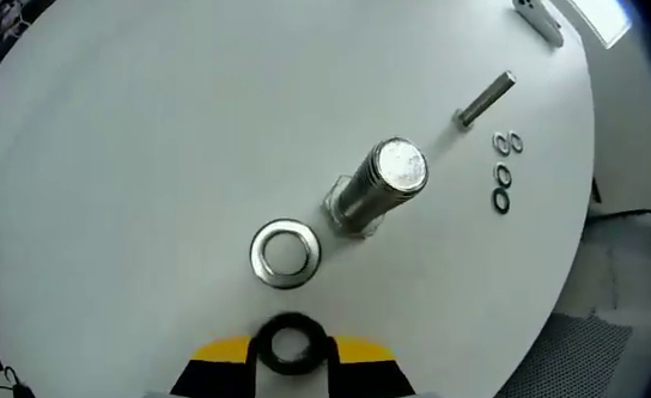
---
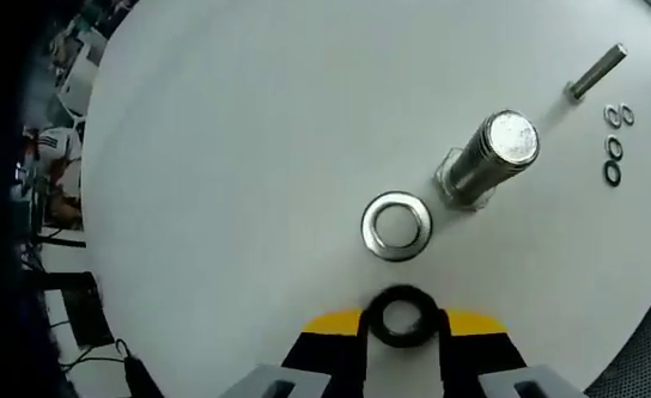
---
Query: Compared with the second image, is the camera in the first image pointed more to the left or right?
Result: Right
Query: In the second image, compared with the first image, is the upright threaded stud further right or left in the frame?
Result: Right
